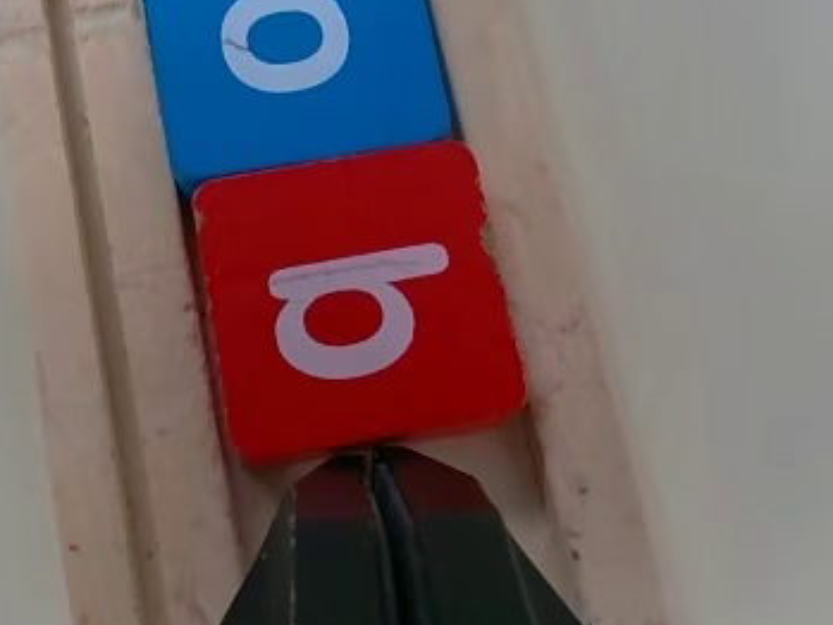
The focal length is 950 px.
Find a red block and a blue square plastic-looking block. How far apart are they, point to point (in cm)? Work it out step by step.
Red block: pixel (361, 323), depth ≈ 9.4 cm
Blue square plastic-looking block: pixel (292, 25), depth ≈ 10.4 cm
Offset in the image plane ≈ 3.5 cm
Depth offset = 10.4 − 9.4 = 1.0 cm
Total distance = √(offset in the image plane² + depth offset²) = √(3.5² + 1.0²) = 3.6 cm
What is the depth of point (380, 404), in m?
0.093
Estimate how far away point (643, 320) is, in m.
0.111
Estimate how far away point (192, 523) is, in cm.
9.8
